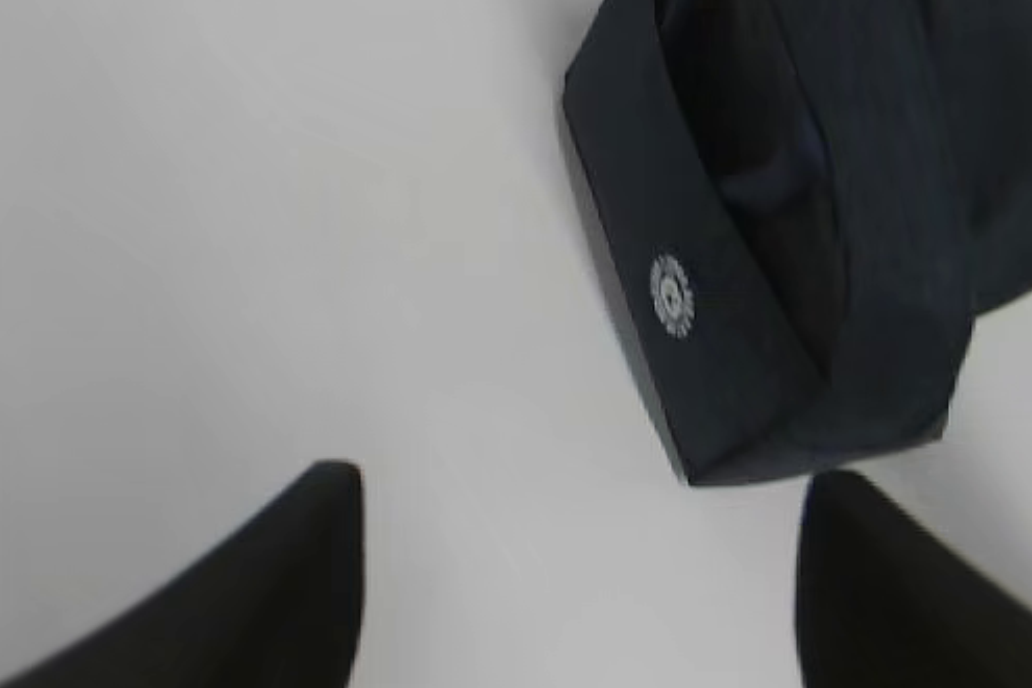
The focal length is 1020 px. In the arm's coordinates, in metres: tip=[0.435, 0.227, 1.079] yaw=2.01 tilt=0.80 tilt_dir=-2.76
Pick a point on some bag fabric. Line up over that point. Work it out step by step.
Bag fabric: at (841, 151)
Where the gripper would land: (527, 669)
Error right in the picture ~ 0.087 m
Error up in the picture ~ 0.137 m
Picture right, in the arm's axes = (cos(yaw), sin(yaw)) = (cos(2.01), sin(2.01)) = (-0.425, 0.905)
Picture up, in the arm's axes = (-sin(yaw), cos(yaw)) = (-0.905, -0.425)
Move = error right * picture right + error up * picture up = 0.087 * (-0.425, 0.905) + 0.137 * (-0.905, -0.425) = (-0.161, 0.021) m
Target = tip + move = (0.435, 0.227) + (-0.161, 0.021) = (0.274, 0.248) m
Length of the move = sqrt((-0.161)**2 + 0.021**2) = 0.162 m
Lined up to begin with (within 0.02 m)? 0.162 >= 0.02, so no
